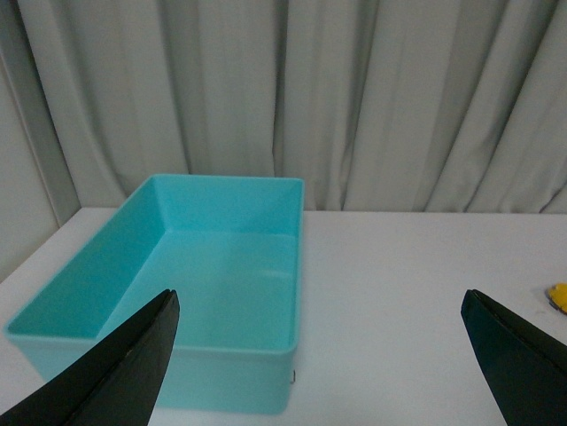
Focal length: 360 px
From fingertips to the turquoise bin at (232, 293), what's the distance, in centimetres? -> About 37.9 centimetres
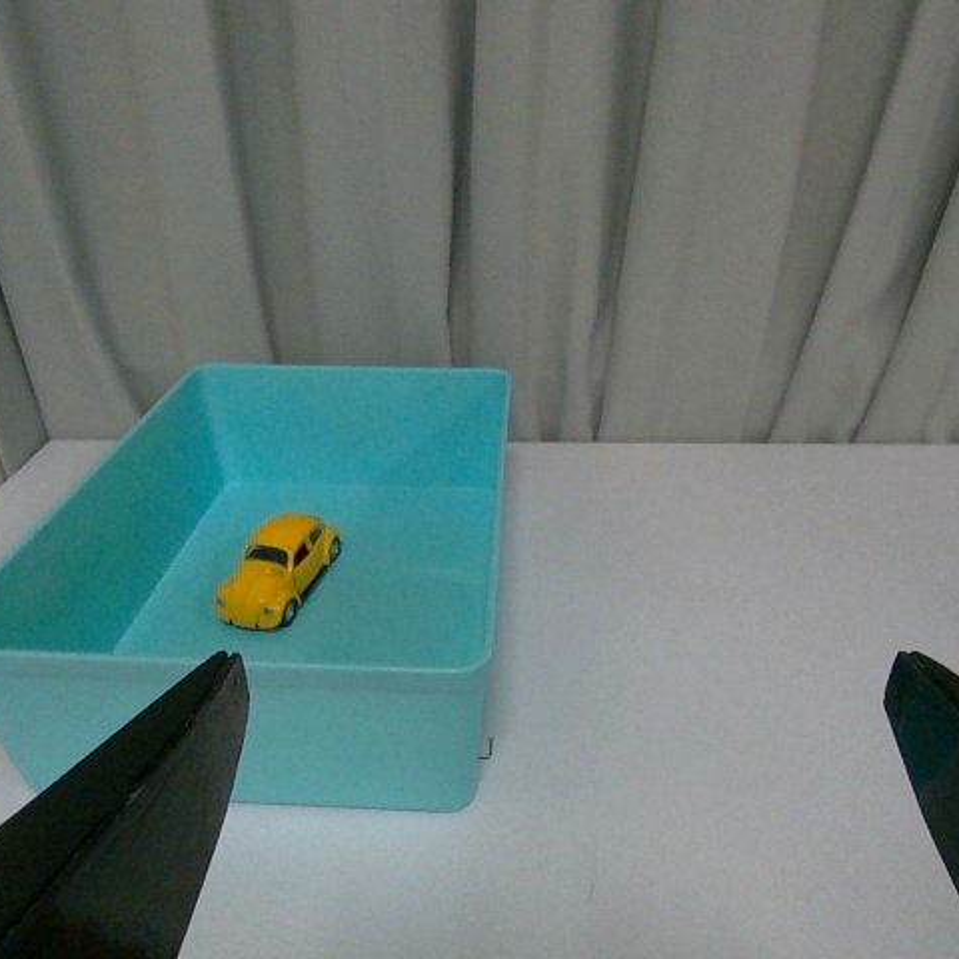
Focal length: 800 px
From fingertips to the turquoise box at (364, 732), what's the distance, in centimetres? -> About 25.8 centimetres
